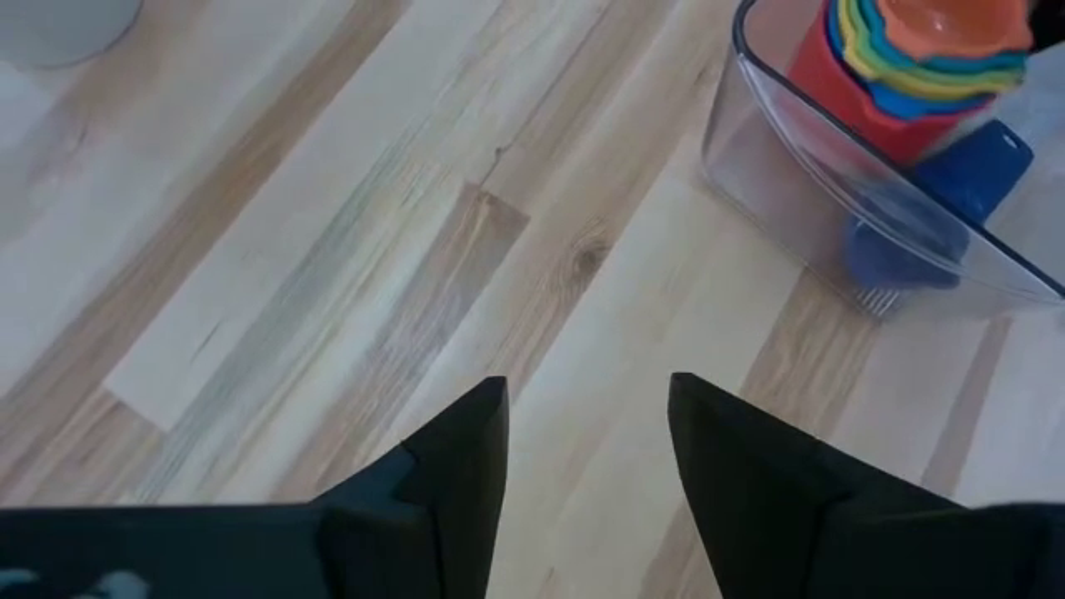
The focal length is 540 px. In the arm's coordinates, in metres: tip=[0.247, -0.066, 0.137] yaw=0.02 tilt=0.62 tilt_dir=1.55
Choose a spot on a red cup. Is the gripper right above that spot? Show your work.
Red cup: pixel (901, 138)
Spot straight below the gripper: (552, 429)
Gap right in the image ≈ 0.149 m
Gap up in the image ≈ 0.121 m
Image right, in the arm's axes = (cos(yaw), sin(yaw)) = (cos(0.02), sin(0.02)) = (1.000, 0.020)
Image up, in the arm's axes = (-sin(yaw), cos(yaw)) = (-0.020, 1.000)
Move = gap right × image right + gap up × image up = 0.149 × (1.000, 0.020) + 0.121 × (-0.020, 1.000) = (0.147, 0.124) m
Goal = tip + move = (0.247, -0.066) + (0.147, 0.124) = (0.394, 0.058) m
Length of the move = √(0.147² + 0.124²) = 0.192 m
Lined up (within 0.02 m)? 0.192 ≥ 0.02, so no
